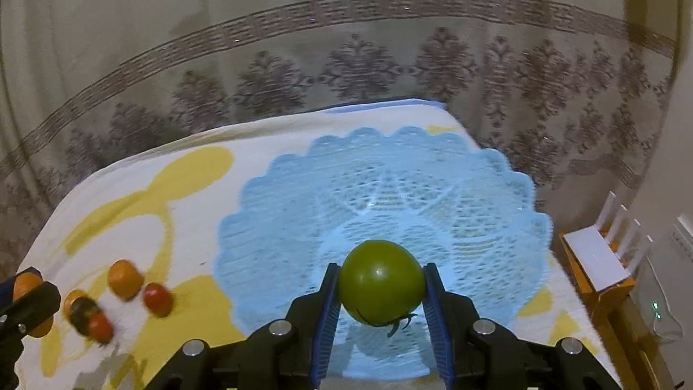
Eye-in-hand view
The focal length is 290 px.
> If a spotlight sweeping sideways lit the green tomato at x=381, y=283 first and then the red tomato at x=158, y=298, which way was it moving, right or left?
left
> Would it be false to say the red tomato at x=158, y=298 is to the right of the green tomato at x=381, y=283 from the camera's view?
yes
